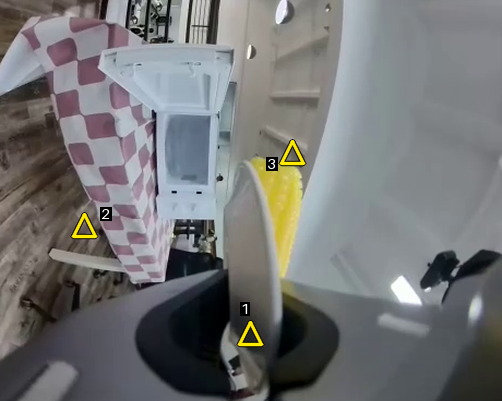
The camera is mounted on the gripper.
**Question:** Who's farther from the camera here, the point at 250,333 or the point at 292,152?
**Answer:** the point at 292,152

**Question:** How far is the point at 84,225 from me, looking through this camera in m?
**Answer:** 0.89 metres

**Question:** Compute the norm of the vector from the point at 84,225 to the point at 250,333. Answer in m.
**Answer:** 1.51 metres

